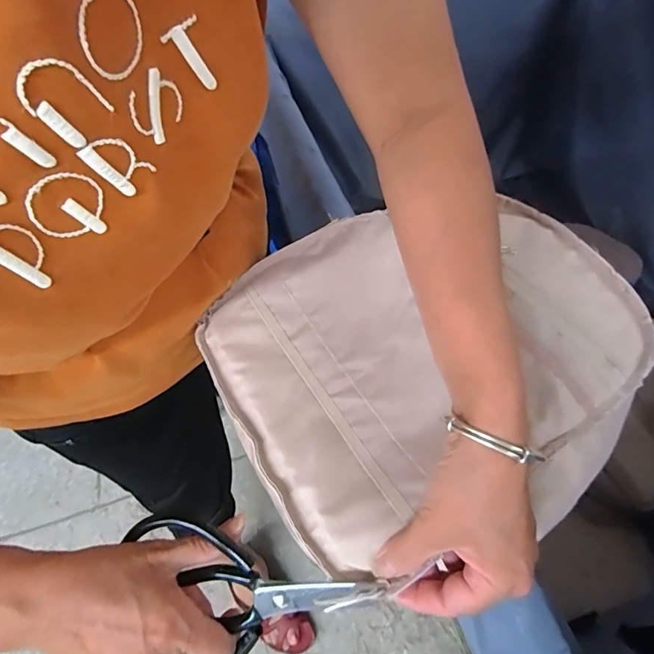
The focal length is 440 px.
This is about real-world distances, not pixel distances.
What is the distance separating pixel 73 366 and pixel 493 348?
29.0 cm

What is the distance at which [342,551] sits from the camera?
0.30 meters

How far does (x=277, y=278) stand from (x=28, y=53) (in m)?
0.27

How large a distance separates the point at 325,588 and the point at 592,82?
119.9 centimetres

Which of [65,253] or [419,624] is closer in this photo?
[65,253]

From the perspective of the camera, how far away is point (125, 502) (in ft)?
3.78

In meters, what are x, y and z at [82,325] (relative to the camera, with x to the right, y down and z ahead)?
(-0.132, -0.001, 0.243)

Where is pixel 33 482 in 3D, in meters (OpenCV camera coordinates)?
(-0.771, 0.409, 1.190)

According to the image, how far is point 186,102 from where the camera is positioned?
8.63 inches

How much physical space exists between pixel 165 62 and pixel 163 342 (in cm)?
20.9

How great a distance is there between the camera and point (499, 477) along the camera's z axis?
0.787 feet

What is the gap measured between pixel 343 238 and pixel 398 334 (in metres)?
0.11

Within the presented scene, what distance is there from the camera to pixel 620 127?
1.00 metres

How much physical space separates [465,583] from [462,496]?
5.8 cm

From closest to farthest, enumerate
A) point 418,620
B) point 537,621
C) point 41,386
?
1. point 537,621
2. point 41,386
3. point 418,620

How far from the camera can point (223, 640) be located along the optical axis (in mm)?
287

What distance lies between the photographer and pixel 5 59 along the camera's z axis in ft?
0.50

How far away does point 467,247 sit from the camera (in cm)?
26.8

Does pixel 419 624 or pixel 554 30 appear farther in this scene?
pixel 554 30

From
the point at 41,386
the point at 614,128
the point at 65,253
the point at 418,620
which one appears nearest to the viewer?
the point at 65,253

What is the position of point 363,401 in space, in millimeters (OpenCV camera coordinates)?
(29, 60, 359)

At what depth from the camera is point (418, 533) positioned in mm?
260

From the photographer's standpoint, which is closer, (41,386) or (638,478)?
(41,386)
